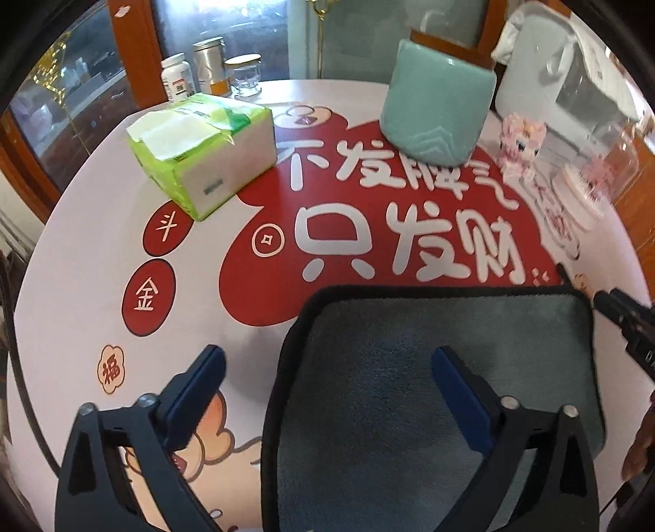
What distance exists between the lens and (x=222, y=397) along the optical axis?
13.4cm

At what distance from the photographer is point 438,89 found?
6.20 inches

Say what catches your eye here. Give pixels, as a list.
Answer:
- table [81,287]

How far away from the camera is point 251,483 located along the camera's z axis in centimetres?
11.0

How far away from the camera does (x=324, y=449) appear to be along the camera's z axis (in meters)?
0.112

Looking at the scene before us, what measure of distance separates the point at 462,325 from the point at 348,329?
0.078 m

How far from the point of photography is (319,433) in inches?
4.58

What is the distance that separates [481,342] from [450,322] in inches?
1.10

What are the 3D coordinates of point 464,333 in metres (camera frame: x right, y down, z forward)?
(0.092, 0.037, 0.146)

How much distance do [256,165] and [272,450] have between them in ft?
0.706

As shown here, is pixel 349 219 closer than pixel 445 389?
No

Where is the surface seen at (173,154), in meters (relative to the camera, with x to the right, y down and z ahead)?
(-0.110, -0.089, 0.142)

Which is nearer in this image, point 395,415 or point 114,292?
point 395,415

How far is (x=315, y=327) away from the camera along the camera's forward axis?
0.466ft

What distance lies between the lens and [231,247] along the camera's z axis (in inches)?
7.17

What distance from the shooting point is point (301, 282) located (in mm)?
171

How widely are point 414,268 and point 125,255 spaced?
250 millimetres

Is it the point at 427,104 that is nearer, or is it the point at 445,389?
the point at 445,389
